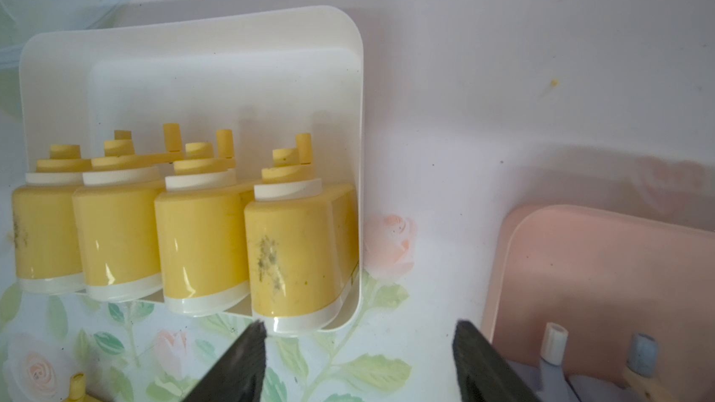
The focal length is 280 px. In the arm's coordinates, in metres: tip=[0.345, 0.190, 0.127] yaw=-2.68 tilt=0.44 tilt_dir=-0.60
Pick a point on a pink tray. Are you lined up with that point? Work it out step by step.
Pink tray: pixel (608, 273)
Going straight down, the gripper lands at: (397, 230)
Error right in the picture: about 0.133 m
Error up in the picture: about -0.016 m
Picture right, in the arm's axes = (cos(yaw), sin(yaw)) = (cos(-2.68), sin(-2.68)) = (-0.895, -0.445)
Picture up, in the arm's axes = (-sin(yaw), cos(yaw)) = (0.445, -0.895)
Move = error right * picture right + error up * picture up = 0.133 * (-0.895, -0.445) + (-0.016) * (0.445, -0.895) = (-0.126, -0.045) m
Goal = tip + move = (0.345, 0.190) + (-0.126, -0.045) = (0.219, 0.145) m
Length of the move = sqrt((-0.126)^2 + (-0.045)^2) = 0.134 m
Lined up (within 0.02 m)? 0.134 >= 0.02, so no
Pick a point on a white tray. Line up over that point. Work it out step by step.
White tray: pixel (264, 74)
Going straight down, the gripper lands at: (397, 230)
Error right in the picture: about -0.105 m
Error up in the picture: about 0.108 m
Picture right, in the arm's axes = (cos(yaw), sin(yaw)) = (cos(-2.68), sin(-2.68)) = (-0.895, -0.445)
Picture up, in the arm's axes = (-sin(yaw), cos(yaw)) = (0.445, -0.895)
Move = error right * picture right + error up * picture up = -0.105 * (-0.895, -0.445) + 0.108 * (0.445, -0.895) = (0.142, -0.050) m
Goal = tip + move = (0.345, 0.190) + (0.142, -0.050) = (0.487, 0.140) m
Length of the move = sqrt(0.142^2 + (-0.050)^2) = 0.151 m
Already lined up (within 0.02 m)? 0.151 >= 0.02, so no
